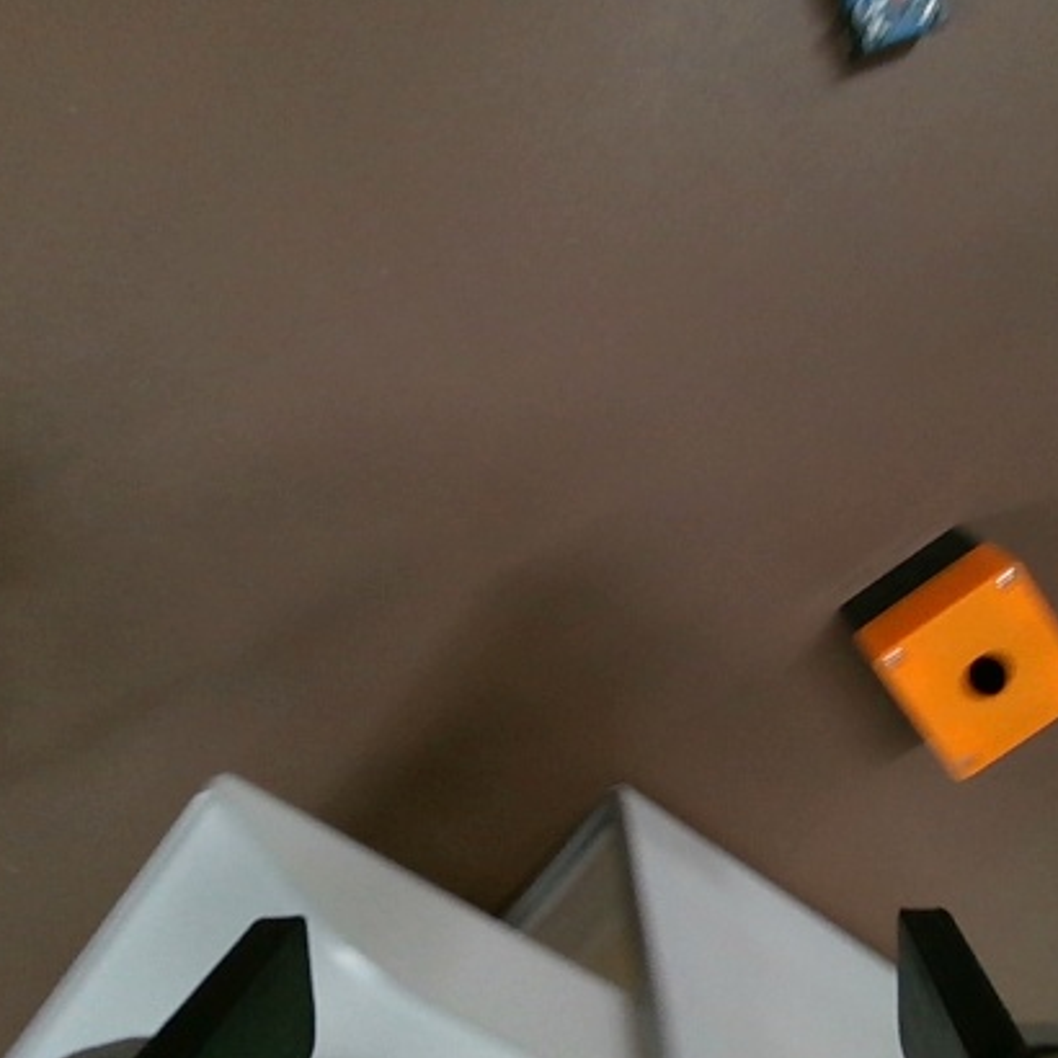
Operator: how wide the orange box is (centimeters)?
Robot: 7.8cm
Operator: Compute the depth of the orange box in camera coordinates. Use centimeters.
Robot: 43.3cm
